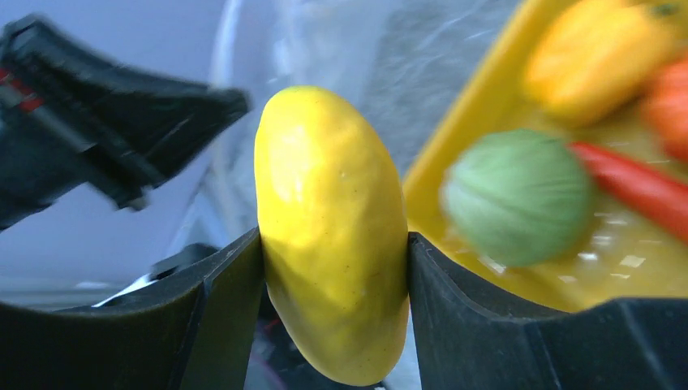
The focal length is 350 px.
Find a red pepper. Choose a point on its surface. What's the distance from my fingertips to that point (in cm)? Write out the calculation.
Where the fingertips would meet: at (336, 237), depth ≈ 14.9 cm
Red pepper: at (651, 192), depth ≈ 22.1 cm
Ahead = object depth - fingertip depth = 22.1 - 14.9 = 7.2 cm
Right of the fingertips ≈ 19.7 cm
Down from the fingertips ≈ -1.9 cm
Total distance = sqrt(ahead^2 + right^2 + down^2) = sqrt(7.2^2 + 19.7^2 + (-1.9)^2) = 21.1 cm
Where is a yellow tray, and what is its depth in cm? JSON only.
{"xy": [629, 260], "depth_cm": 24.6}
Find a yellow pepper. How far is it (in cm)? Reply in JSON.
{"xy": [608, 42], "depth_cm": 22.3}
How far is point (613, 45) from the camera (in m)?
0.222
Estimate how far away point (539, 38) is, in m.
0.291
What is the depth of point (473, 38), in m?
0.360
